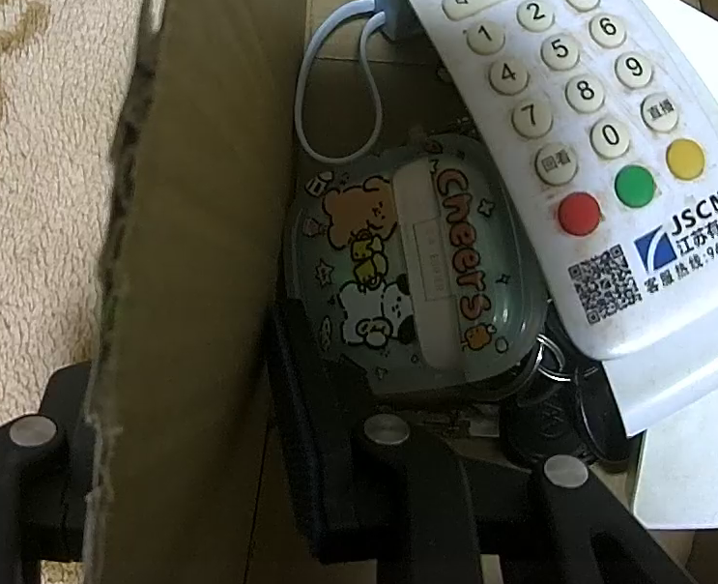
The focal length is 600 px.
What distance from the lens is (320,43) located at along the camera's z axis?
0.489ft

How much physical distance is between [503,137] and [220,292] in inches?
2.10

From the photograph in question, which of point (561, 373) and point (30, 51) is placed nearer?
point (561, 373)

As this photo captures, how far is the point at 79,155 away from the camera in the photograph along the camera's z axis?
155mm

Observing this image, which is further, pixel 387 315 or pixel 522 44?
pixel 387 315

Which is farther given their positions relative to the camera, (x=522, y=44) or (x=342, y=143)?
(x=342, y=143)

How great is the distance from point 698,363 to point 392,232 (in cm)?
6.9

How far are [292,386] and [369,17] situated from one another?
0.103 meters

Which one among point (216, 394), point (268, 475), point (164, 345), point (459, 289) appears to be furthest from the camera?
point (268, 475)

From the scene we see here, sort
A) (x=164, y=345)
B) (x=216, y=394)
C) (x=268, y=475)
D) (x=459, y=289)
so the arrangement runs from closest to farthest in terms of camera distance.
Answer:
(x=164, y=345)
(x=216, y=394)
(x=459, y=289)
(x=268, y=475)

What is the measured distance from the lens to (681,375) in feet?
0.338

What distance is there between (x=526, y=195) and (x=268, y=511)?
10.1 centimetres

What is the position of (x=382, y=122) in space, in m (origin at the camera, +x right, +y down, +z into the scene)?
(0.007, -0.043, 0.151)

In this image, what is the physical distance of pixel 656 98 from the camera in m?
0.095

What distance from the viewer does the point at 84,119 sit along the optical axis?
0.157 m

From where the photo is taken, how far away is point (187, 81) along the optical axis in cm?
5.7

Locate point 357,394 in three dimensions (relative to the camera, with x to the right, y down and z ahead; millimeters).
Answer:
(0, 17, 97)

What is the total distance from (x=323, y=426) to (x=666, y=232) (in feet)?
0.206

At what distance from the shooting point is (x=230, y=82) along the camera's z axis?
73 millimetres

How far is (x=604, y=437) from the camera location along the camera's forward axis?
134mm

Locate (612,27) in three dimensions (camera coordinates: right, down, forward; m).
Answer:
(0.051, -0.046, 0.099)

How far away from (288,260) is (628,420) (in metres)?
0.080

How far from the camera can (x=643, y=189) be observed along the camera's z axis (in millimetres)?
92
